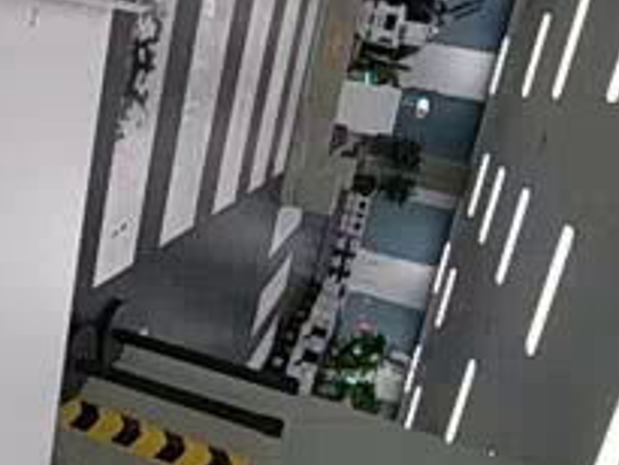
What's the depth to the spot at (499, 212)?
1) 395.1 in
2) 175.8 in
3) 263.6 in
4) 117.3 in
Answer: 1)
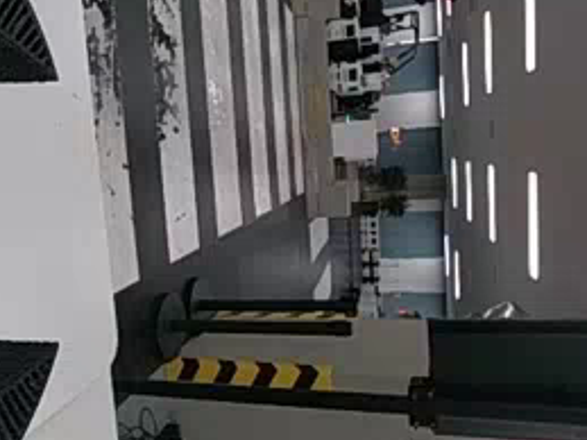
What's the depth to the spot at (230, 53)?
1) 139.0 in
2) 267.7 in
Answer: 1)
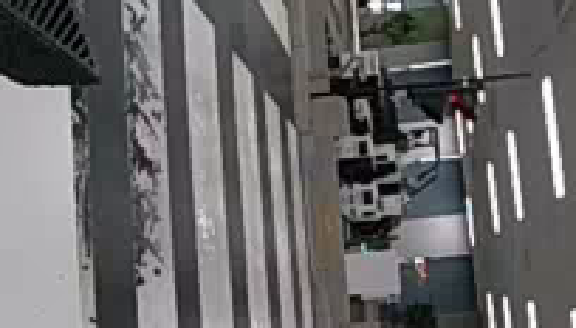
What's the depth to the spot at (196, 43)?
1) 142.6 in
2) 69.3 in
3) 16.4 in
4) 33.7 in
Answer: 1)
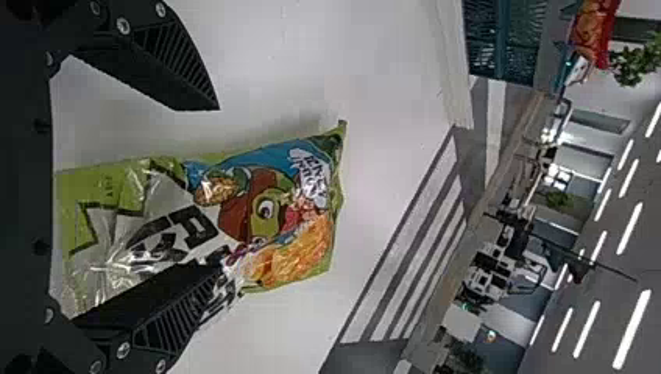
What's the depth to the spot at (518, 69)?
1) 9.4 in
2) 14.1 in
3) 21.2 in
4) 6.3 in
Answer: 3)
